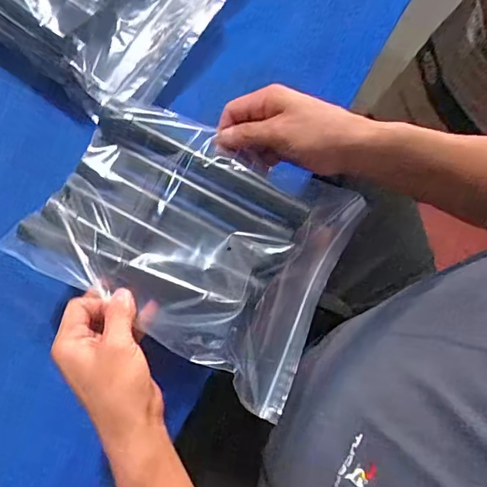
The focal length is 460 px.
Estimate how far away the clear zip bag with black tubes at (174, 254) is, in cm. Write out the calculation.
Opposite edges: (2, 235), (282, 415)
Physical size ≈ 31.2 cm
Size in pixels = √((282 - 2)² + (415 - 235)²) = 333 px
Depth = focal length × physical size / size in pixels = 460 × 31.2 / 333 = 43.1 cm
